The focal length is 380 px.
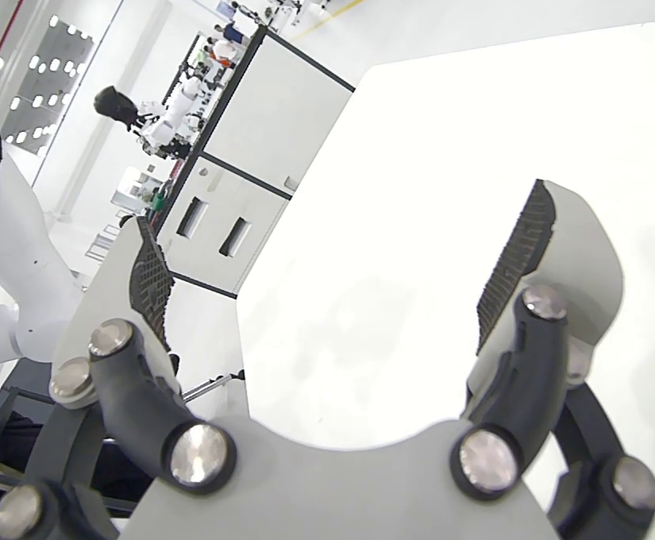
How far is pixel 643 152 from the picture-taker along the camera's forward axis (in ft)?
0.742

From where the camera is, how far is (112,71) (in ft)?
16.242

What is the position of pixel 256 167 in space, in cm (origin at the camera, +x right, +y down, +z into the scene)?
(-20.0, -27.0, 101.0)

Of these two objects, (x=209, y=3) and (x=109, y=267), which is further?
(x=209, y=3)

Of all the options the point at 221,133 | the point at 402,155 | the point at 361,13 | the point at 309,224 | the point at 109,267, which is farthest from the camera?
the point at 361,13

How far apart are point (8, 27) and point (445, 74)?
6.682 m

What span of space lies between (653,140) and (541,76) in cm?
14.5

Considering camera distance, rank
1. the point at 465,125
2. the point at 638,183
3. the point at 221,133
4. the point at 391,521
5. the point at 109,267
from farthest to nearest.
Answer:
1. the point at 221,133
2. the point at 465,125
3. the point at 638,183
4. the point at 109,267
5. the point at 391,521

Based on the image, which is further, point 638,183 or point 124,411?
point 638,183

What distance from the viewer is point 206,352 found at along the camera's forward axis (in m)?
2.958

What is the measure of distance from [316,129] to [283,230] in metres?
0.356

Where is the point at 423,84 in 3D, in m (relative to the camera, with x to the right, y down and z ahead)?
(0.139, -0.273, 0.526)

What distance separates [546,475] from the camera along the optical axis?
0.738ft

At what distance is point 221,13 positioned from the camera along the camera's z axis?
193.19 inches

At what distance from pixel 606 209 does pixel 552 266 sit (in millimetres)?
213

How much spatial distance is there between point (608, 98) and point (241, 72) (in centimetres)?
84.2

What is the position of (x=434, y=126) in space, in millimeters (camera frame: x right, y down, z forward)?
(133, -180, 461)

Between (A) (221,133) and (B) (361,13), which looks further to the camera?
(B) (361,13)

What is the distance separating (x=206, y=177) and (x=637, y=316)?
969 mm

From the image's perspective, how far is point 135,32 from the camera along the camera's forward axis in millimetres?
4814

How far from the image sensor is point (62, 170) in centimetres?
524.7

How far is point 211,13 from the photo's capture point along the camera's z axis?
4886 millimetres

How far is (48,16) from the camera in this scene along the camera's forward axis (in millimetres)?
4614
